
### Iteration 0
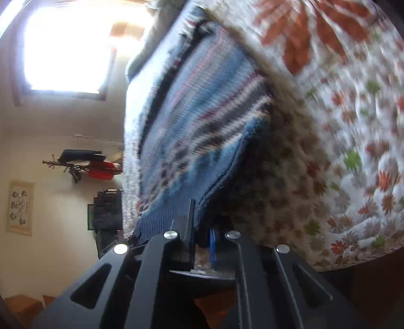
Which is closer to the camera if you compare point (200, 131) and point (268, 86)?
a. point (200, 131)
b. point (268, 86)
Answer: b
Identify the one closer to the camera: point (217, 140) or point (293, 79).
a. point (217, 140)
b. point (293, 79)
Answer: b

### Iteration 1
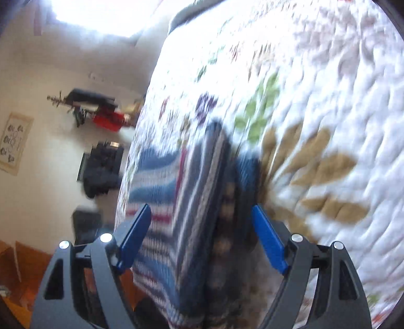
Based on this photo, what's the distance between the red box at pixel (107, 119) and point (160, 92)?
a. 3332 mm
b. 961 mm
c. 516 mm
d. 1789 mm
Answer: d
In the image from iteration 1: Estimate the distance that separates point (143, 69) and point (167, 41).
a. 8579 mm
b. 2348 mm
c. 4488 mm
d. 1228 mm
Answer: d
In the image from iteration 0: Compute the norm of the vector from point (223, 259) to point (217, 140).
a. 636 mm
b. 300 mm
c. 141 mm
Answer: c
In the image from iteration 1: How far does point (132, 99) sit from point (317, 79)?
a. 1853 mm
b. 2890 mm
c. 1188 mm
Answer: b
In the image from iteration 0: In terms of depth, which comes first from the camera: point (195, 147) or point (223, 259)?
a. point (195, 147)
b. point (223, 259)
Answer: b
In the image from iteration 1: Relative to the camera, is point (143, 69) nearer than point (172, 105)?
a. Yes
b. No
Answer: b
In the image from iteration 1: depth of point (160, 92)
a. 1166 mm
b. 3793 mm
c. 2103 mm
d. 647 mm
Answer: d
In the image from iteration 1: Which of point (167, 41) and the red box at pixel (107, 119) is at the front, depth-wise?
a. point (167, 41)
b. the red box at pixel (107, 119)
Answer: a
